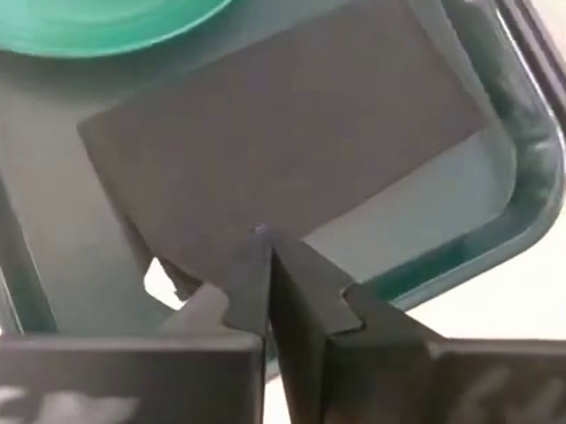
The object referred to as the black napkin is roughly 0.24 m long.
Edge to edge, the black napkin spans 0.12 m.
Looking through the camera, the black napkin is about 0.27 m away.
